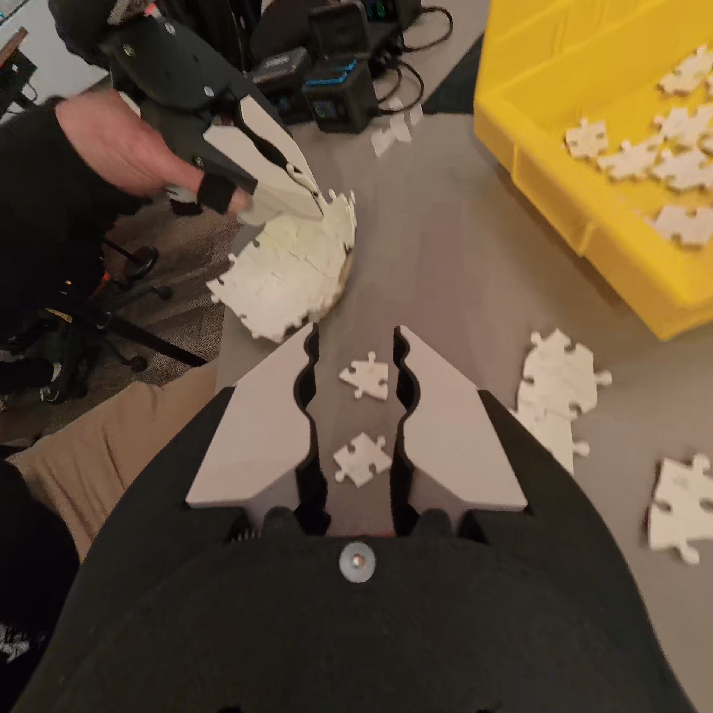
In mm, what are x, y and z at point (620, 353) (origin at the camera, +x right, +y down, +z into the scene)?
(151, -2, 171)

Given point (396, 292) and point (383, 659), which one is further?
point (396, 292)

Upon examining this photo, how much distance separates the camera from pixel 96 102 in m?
0.195

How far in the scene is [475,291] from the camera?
0.217 meters

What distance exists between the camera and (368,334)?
0.771 feet

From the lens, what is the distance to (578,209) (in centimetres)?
16.1

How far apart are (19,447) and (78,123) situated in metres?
2.034

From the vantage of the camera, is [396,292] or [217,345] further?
[217,345]

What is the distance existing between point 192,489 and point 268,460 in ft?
0.053

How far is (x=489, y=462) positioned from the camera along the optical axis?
2.80 inches

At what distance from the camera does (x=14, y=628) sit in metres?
0.206

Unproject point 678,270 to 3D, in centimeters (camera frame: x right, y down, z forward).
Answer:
(14.0, -3.7, 13.0)

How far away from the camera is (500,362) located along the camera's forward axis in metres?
0.192

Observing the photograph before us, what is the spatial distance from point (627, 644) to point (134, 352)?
72.83 inches

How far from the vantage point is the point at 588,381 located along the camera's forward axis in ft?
0.547

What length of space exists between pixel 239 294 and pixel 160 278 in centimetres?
176.4

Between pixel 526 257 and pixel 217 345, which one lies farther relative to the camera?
pixel 217 345

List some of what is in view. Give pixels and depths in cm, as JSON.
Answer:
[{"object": "yellow plastic bin", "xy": [540, 200], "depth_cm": 19.1}]
